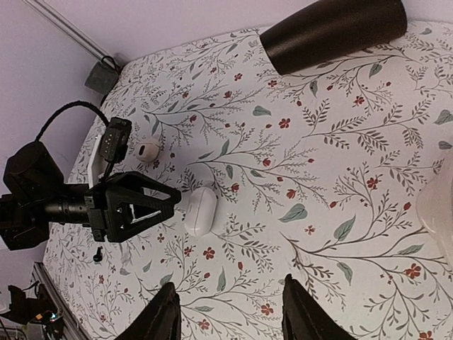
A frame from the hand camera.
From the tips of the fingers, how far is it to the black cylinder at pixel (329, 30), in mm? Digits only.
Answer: 318
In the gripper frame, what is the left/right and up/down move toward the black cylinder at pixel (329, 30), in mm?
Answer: right by 134, then up by 140
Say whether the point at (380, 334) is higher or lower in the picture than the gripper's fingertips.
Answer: lower
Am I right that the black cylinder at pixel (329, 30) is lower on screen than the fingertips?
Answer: no
